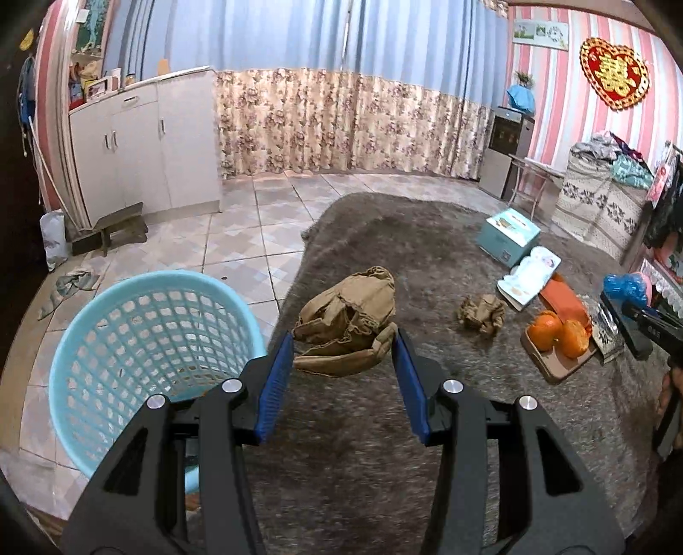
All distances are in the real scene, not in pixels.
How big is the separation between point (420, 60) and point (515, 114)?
114.1cm

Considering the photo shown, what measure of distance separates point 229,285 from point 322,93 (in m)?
1.74

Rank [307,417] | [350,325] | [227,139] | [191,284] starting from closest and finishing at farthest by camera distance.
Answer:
[350,325], [307,417], [191,284], [227,139]

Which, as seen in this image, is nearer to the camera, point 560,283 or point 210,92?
point 560,283

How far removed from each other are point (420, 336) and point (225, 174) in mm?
2192

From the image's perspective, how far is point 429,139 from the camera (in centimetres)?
236.3

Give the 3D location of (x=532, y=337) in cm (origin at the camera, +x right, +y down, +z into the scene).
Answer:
(20.3, 6.9, 21.9)

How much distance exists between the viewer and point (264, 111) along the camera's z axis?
1.77 m

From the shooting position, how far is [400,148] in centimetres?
236.3

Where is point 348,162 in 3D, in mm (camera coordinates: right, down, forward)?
(79, -1008, 2285)

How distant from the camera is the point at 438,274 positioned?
305 mm

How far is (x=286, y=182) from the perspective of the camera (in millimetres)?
2040

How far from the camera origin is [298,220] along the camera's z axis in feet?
4.94

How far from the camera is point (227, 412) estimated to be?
2.39 inches

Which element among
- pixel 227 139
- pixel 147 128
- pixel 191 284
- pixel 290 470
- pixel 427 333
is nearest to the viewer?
pixel 290 470

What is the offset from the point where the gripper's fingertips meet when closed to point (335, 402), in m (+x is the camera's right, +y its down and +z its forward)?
(-0.003, 0.059, 0.044)

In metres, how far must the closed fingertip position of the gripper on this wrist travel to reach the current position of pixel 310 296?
0.14

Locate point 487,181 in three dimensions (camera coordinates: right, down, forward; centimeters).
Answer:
(167.0, -103.2, 253.7)

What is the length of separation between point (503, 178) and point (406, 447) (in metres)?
2.98

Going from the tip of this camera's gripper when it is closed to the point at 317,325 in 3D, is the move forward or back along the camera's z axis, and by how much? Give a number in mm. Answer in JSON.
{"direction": "back", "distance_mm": 22}

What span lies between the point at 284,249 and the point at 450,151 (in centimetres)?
225.3

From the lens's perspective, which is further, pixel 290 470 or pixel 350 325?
pixel 290 470

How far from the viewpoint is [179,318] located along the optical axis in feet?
0.96

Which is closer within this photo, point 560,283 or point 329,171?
point 560,283

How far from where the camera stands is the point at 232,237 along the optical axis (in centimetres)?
130.5

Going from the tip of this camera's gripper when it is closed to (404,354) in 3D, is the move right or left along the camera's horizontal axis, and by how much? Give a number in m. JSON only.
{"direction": "right", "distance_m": 0.024}

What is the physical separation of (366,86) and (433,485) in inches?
97.00
